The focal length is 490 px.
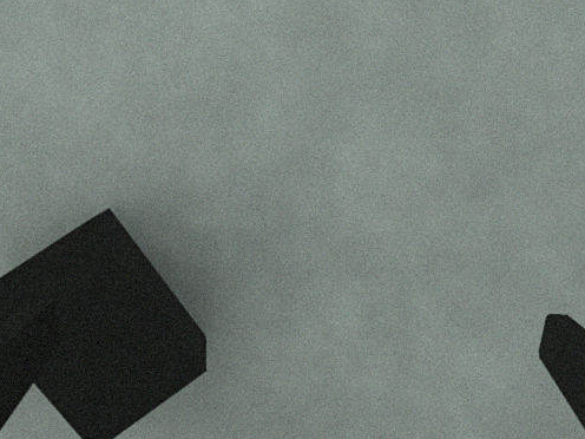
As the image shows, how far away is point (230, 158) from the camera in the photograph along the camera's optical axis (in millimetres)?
145

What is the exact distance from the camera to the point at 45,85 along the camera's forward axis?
13.3cm

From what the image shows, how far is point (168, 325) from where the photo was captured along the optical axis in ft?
0.404

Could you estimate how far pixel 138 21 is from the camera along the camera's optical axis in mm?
135

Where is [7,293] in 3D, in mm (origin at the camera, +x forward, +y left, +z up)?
(116, 65, -17)

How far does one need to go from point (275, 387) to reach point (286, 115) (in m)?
0.084

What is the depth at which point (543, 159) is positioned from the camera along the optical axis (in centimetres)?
16.3

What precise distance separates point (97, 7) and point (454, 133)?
0.368 feet

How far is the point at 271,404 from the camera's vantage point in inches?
6.18

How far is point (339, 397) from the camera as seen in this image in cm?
16.1

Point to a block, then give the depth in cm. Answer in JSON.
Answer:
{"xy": [102, 328], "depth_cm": 12.1}

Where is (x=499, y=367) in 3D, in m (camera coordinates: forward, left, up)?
(0.170, -0.072, -0.051)

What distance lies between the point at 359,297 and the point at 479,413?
62mm

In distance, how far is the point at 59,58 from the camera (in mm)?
133
